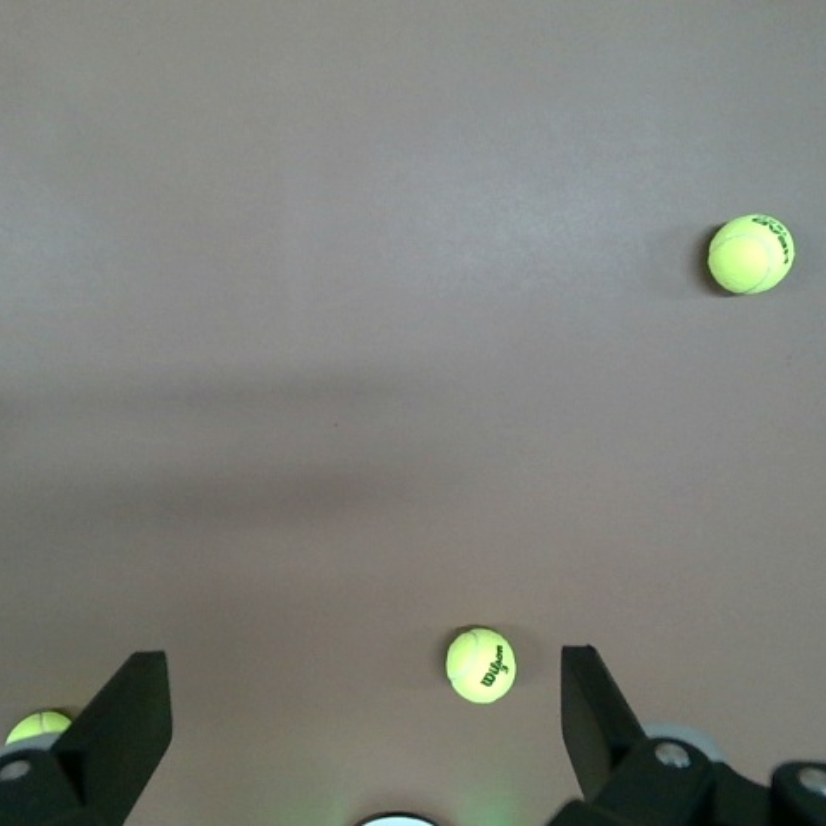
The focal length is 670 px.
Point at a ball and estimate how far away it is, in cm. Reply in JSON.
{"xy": [752, 250], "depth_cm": 54.8}
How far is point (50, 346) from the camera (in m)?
0.635
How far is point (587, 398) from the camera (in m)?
0.632
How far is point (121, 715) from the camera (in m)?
0.128
